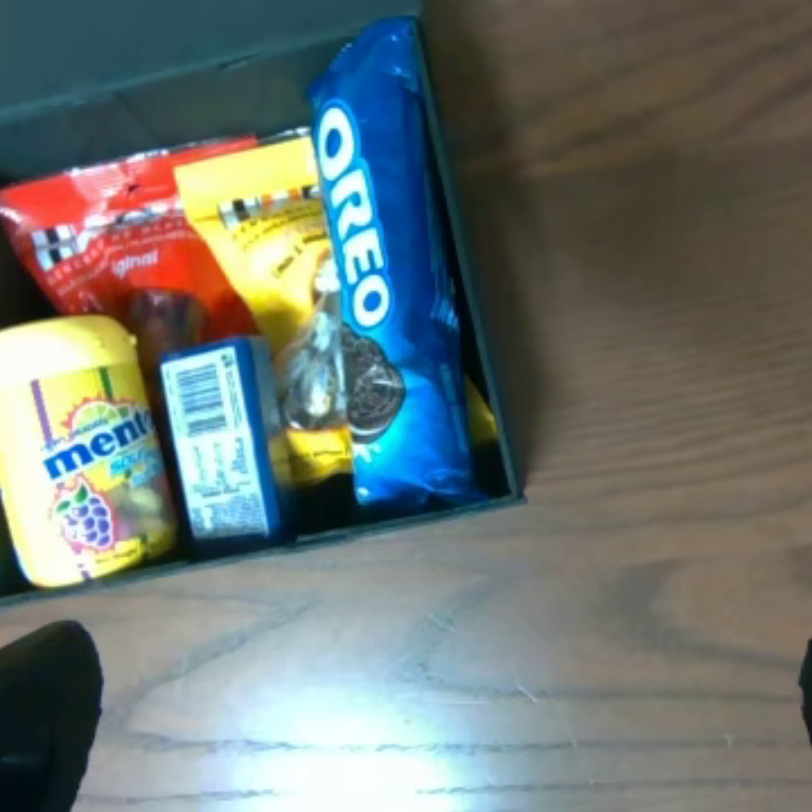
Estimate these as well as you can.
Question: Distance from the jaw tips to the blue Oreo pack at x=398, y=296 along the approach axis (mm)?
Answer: 167 mm

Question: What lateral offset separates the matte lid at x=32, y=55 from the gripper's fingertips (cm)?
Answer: left 16.0 cm

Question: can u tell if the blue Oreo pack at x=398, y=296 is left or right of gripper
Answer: left

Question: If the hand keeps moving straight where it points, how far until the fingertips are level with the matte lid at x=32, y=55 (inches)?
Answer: 9.3 in

